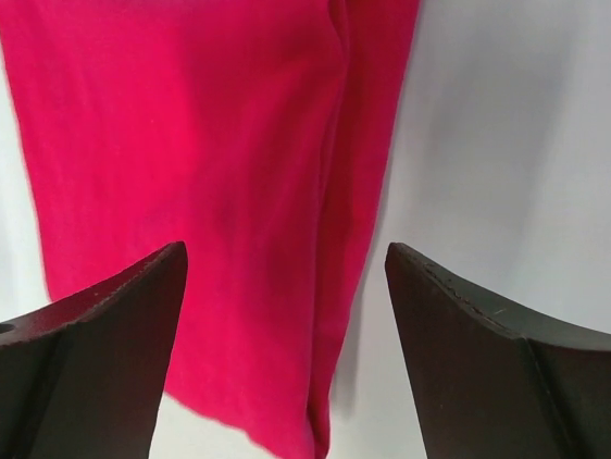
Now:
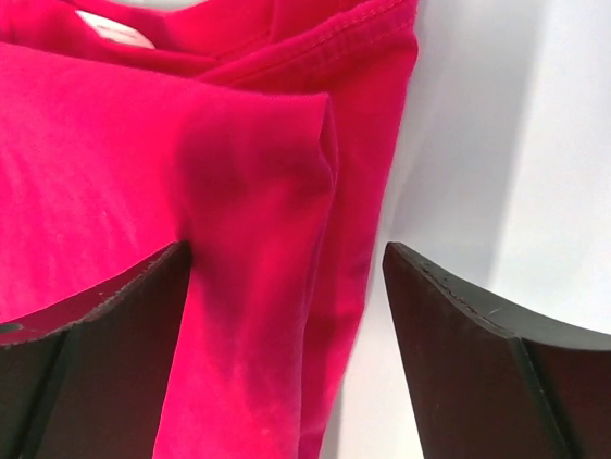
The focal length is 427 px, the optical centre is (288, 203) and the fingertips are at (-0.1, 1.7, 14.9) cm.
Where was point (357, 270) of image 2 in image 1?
[373, 165]
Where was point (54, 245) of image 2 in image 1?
[114, 156]
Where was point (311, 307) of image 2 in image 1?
[325, 198]
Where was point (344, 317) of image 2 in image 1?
[360, 216]
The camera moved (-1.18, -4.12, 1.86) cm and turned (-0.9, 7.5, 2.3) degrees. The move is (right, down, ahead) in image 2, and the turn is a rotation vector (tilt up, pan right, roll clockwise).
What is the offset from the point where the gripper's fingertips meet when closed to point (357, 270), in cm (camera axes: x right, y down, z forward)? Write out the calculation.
Match in image 1: (373, 165)
Lens distortion: small
Corrected for the turn = (373, 165) rotated by (0.9, -7.5, -2.3) degrees = (314, 157)
Parallax in y = 157 - 270 = -113 px
Pixels from centre = 157 - 203 = -46 px
Depth = (focal length * move down - pixels from centre * move ahead) / parallax = (427 * (-4.12) - (-46) * 1.86) / (-113) = (-1759.24 - (-85.56)) / (-113) = -1673.68 / (-113) = 14.8 cm
Right of the camera = (x - centre x) * depth / focal length = (357 - 288) * 14.8 / 427 = 2.4 cm
Down from the camera = (y - centre y) * depth / focal length = (270 - 203) * 14.8 / 427 = 2.3 cm
From the fingertips = (right, down, depth) - fingertips = (2.4, 2.3, 14.8) - (-0.1, 1.7, 14.9) = (2.5, 0.6, -0.1) cm
Would closing now pinch that exact spot? maybe
